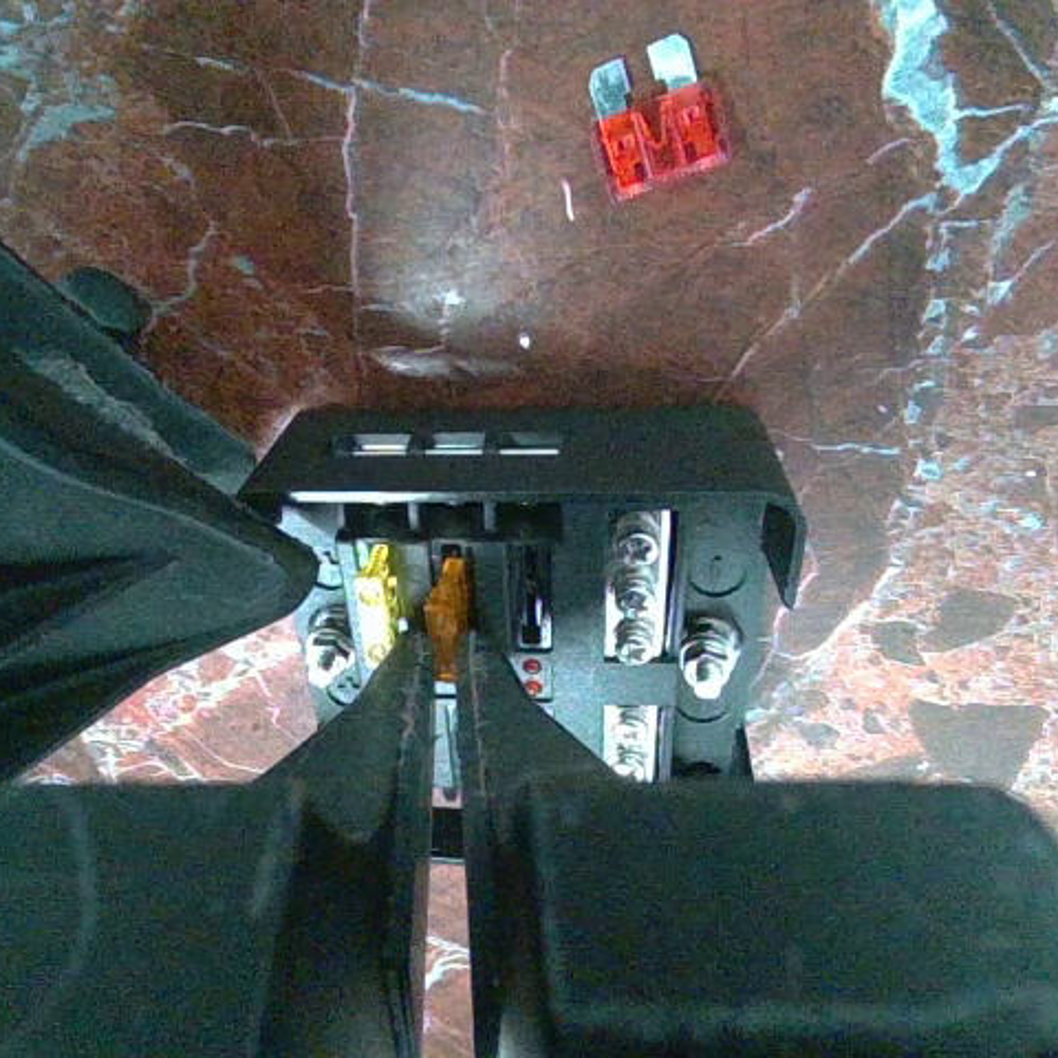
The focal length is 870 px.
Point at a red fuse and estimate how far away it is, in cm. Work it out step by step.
Pixel: (662, 137)
Edges: (595, 136), (713, 93)
Span in pixels = √((713 − 595)² + (136 − 93)²) = 126 px
Actual span ≈ 1.7 cm
Depth = focal length × actual span / span in pixels = 870 × 1.7 / 126 = 11.7 cm
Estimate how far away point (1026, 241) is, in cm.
12.7
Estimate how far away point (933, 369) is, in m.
0.139
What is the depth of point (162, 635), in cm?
12.9
